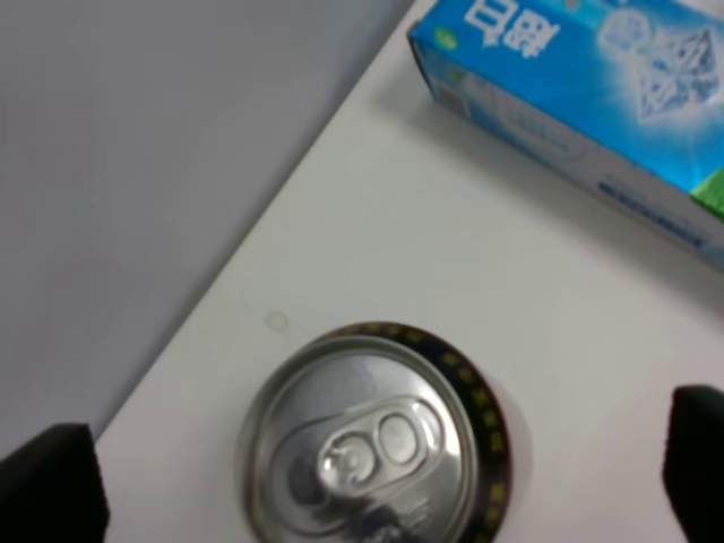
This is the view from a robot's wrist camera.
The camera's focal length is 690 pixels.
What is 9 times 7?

63

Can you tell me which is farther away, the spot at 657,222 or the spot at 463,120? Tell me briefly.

The more distant is the spot at 463,120.

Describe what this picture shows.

A metal drink can seen from above stands on a white surface near a blue and white box, with dark gripper fingers at the lower corners and a plain grey area to the left.

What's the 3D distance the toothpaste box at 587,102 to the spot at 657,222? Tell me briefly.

They're about 0.052 m apart.

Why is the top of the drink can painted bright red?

It isn't red; it's silver.

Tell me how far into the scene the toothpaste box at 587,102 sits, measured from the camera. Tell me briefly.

I'd say 0.235 m.

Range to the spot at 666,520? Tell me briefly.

Looks like 0.231 m.

